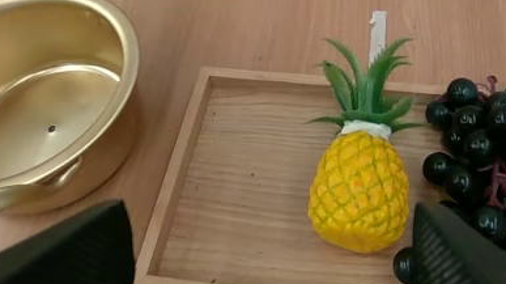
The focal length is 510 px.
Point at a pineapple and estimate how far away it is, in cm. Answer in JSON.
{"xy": [358, 204], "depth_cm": 26.7}
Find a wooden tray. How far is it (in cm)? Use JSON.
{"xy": [230, 241], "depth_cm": 31.4}
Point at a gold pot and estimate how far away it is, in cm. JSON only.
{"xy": [21, 113], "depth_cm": 37.8}
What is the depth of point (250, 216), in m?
0.324
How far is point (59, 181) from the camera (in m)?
0.289
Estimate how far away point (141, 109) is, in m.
0.376
